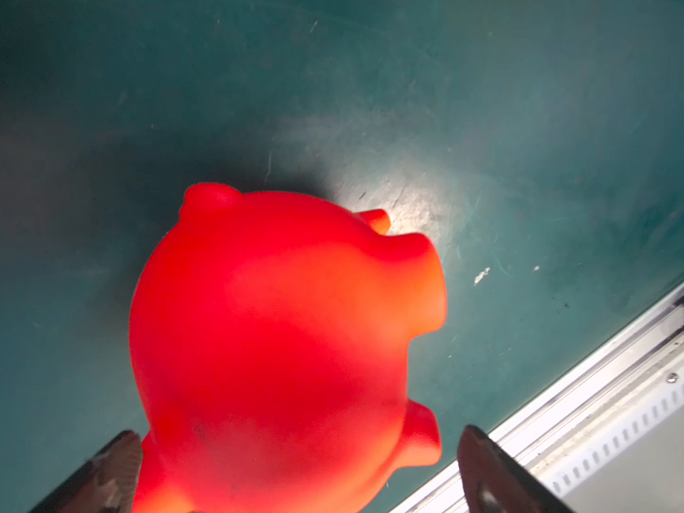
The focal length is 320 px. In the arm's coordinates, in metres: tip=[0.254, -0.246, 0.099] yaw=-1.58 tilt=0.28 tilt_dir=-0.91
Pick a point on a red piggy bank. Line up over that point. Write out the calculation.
Red piggy bank: pixel (285, 303)
Where the gripper would land: (298, 421)
Gap right in the picture ~ -0.002 m
Gap up in the picture ~ 0.032 m
Picture right, in the arm's axes = (cos(yaw), sin(yaw)) = (cos(-1.58), sin(-1.58)) = (-0.009, -1.000)
Picture up, in the arm's axes = (-sin(yaw), cos(yaw)) = (1.000, -0.009)
Move = gap right * picture right + gap up * picture up = -0.002 * (-0.009, -1.000) + 0.032 * (1.000, -0.009) = (0.032, 0.002) m
Goal = tip + move = (0.254, -0.246) + (0.032, 0.002) = (0.286, -0.244) m
Length of the move = sqrt(0.032**2 + 0.002**2) = 0.032 m
Lined up to begin with (within 0.02 m)? 0.032 >= 0.02, so no
